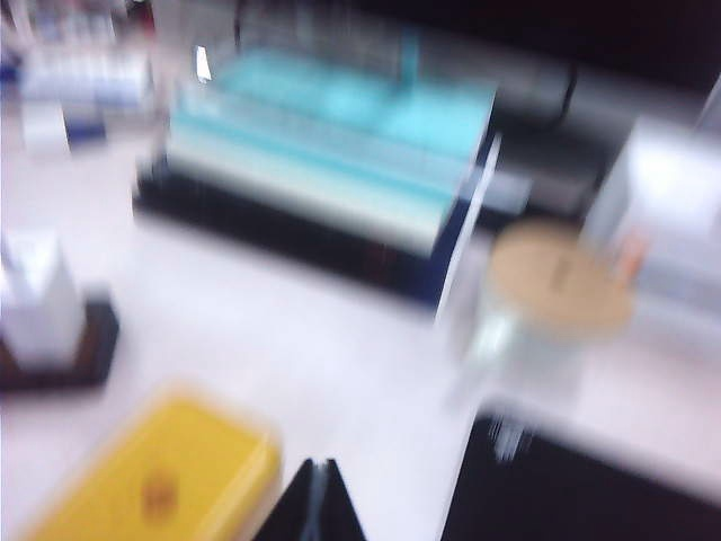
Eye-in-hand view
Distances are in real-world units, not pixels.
distance from point (568, 33) to point (193, 486) ... 13.8 inches
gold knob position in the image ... not in frame
yellow tin (x, y) ... (163, 479)
